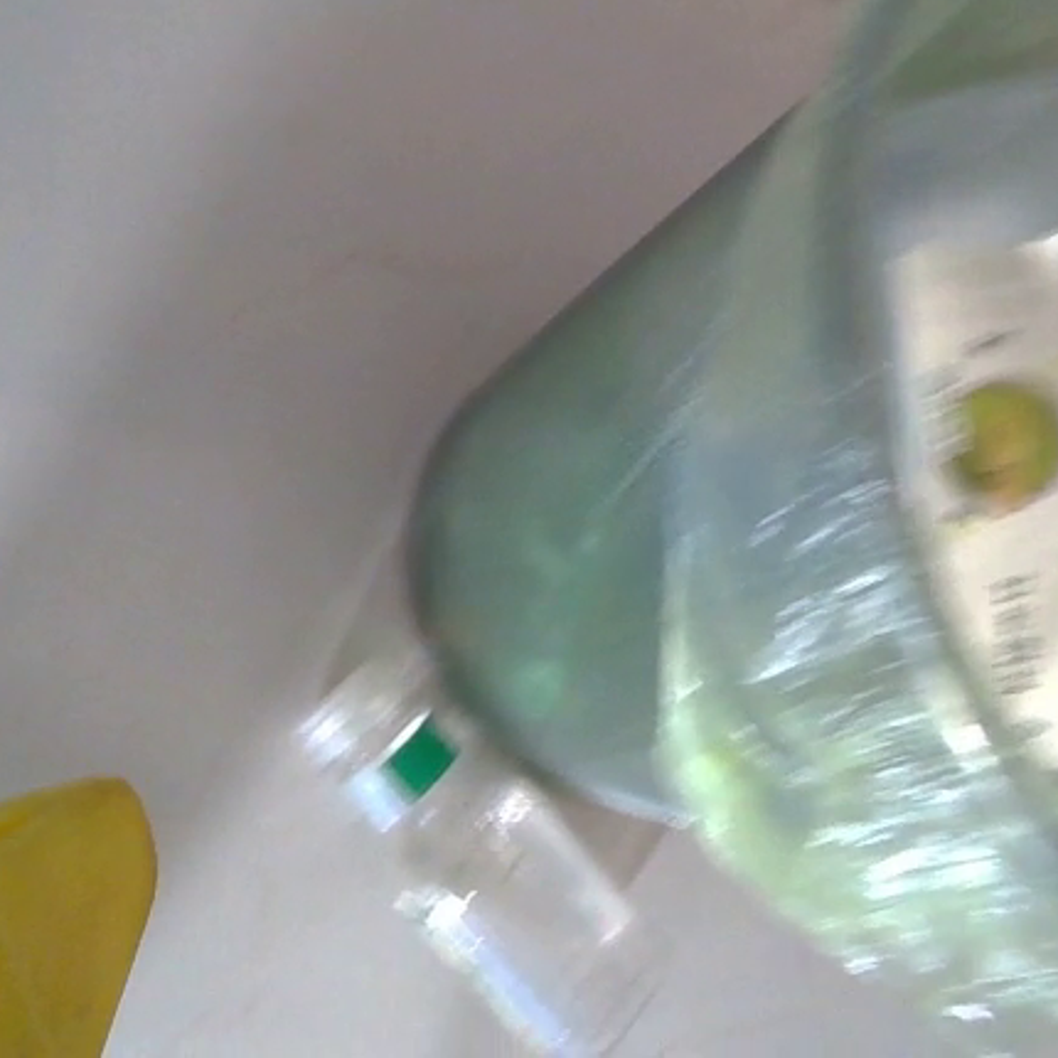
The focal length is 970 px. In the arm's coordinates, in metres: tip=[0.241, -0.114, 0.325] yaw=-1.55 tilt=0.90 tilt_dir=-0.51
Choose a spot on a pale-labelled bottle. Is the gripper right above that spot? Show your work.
Pale-labelled bottle: pixel (1007, 493)
Where the gripper would land: (153, 782)
Error right in the image ≈ 0.117 m
Error up in the image ≈ 0.057 m
Image right, in the arm's axes = (cos(yaw), sin(yaw)) = (cos(-1.55), sin(-1.55)) = (0.021, -1.000)
Image up, in the arm's axes = (-sin(yaw), cos(yaw)) = (1.000, 0.021)
Move = error right × image right + error up × image up = 0.117 × (0.021, -1.000) + 0.057 × (1.000, 0.021) = (0.059, -0.116) m
New position = tip + move = (0.241, -0.114) + (0.059, -0.116) = (0.300, -0.230) m
Distance to move = √(0.059² + (-0.116)²) = 0.130 m
Lined up (within 0.02 m)? 0.130 ≥ 0.02, so no
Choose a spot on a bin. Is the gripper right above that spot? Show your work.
Bin: pixel (626, 542)
Where the gripper would land: (153, 782)
Error right in the image ≈ 0.097 m
Error up in the image ≈ 0.066 m
Image right, in the arm's axes = (cos(yaw), sin(yaw)) = (cos(-1.55), sin(-1.55)) = (0.021, -1.000)
Image up, in the arm's axes = (-sin(yaw), cos(yaw)) = (1.000, 0.021)
Move = error right × image right + error up × image up = 0.097 × (0.021, -1.000) + 0.066 × (1.000, 0.021) = (0.068, -0.096) m
New position = tip + move = (0.241, -0.114) + (0.068, -0.096) = (0.309, -0.210) m
Distance to move = √(0.068² + (-0.096)²) = 0.118 m
Lined up (within 0.02 m)? 0.118 ≥ 0.02, so no
